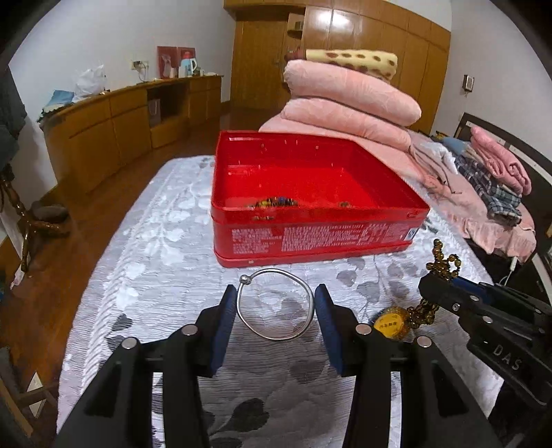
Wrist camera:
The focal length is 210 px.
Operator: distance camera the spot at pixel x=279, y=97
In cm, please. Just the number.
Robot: 313.1
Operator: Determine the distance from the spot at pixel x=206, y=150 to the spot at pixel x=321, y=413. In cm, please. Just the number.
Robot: 182.2
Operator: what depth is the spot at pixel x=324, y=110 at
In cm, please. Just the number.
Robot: 79.2
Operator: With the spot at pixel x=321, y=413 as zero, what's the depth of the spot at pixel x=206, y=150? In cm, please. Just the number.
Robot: 149.9
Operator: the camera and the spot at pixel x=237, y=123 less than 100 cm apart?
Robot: no
